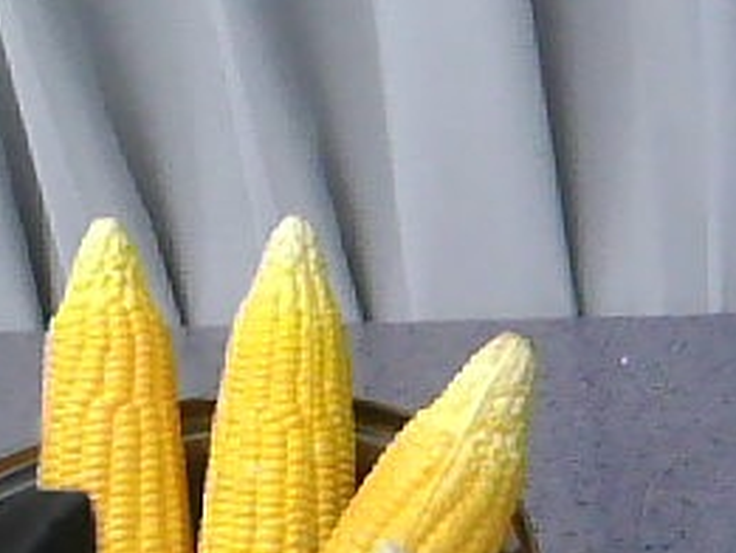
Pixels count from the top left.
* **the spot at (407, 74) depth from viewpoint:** 76.5 centimeters
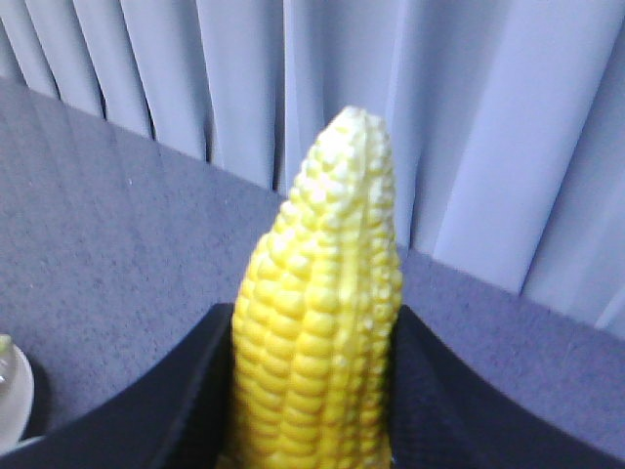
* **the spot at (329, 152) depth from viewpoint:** 9.6 centimeters
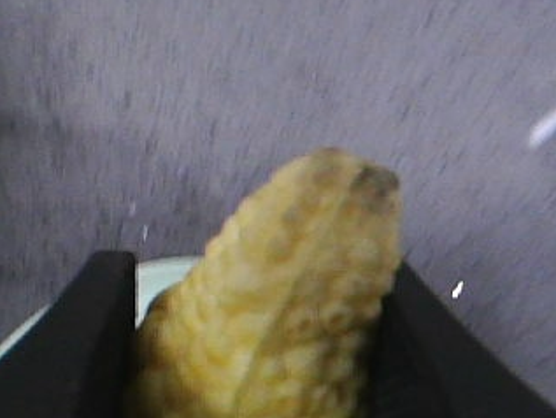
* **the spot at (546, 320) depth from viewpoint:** 38.4 centimeters
